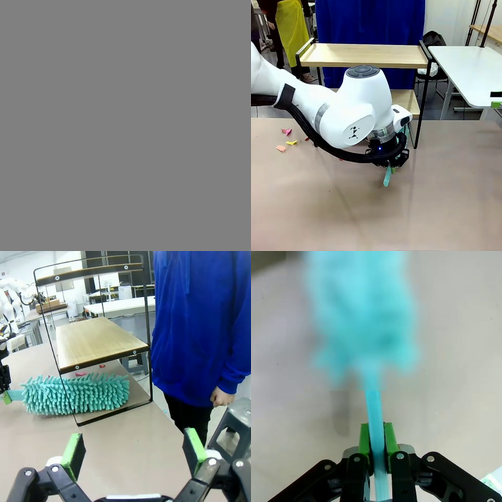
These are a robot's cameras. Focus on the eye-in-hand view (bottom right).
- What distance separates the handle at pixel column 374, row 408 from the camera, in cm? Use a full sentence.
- The distance from the camera to the handle at pixel column 374, row 408 is 11.6 cm.
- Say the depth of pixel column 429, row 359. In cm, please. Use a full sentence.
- Looking through the camera, pixel column 429, row 359 is about 21.9 cm away.
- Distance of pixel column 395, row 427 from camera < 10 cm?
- No.
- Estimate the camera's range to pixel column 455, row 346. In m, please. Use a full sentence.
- Pixel column 455, row 346 is at a depth of 0.224 m.
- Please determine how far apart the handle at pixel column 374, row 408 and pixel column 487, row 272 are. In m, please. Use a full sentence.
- The handle at pixel column 374, row 408 and pixel column 487, row 272 sit about 0.263 m from each other.
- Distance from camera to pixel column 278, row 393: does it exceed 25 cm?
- No.
